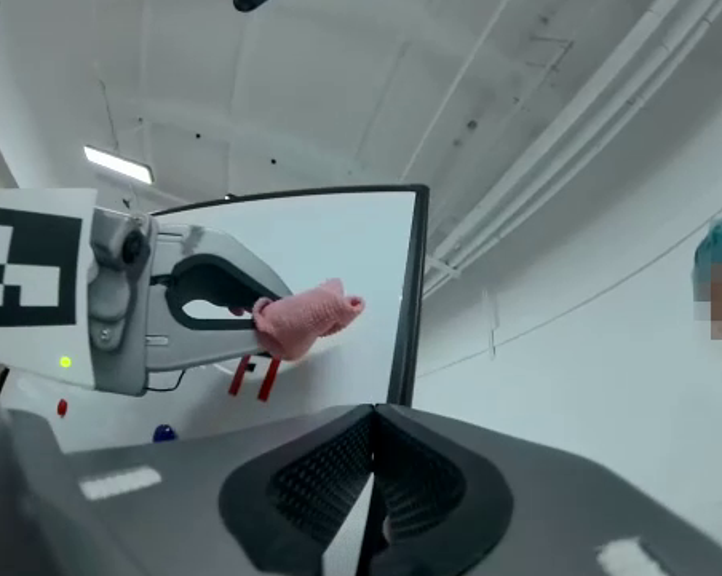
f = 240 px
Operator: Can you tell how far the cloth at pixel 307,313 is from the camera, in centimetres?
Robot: 14.7 centimetres.
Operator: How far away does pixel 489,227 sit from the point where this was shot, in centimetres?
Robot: 146.9 centimetres.
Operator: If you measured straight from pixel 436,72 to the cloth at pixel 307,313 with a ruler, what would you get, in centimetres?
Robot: 232.4 centimetres.
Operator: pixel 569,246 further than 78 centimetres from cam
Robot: Yes.
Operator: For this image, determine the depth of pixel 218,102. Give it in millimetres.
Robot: 1988 millimetres.
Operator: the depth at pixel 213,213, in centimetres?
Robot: 46.4 centimetres.
